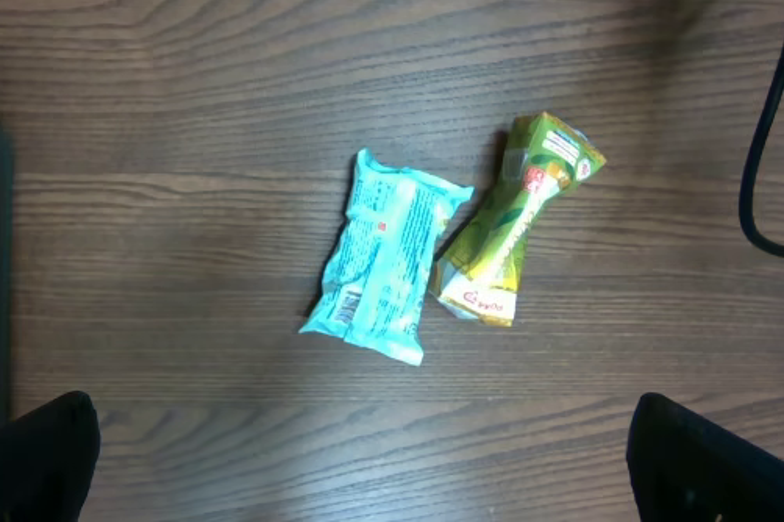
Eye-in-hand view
Should the end effector go left or right so it's aligned with the teal packet @ (403,203)? Answer in a sentence. I'm going with right.
How far do the arm's fingertips sit from the barcode @ (350,297)? Report lengths in centimeters. Tell me briefly. Approximately 23.3 cm.
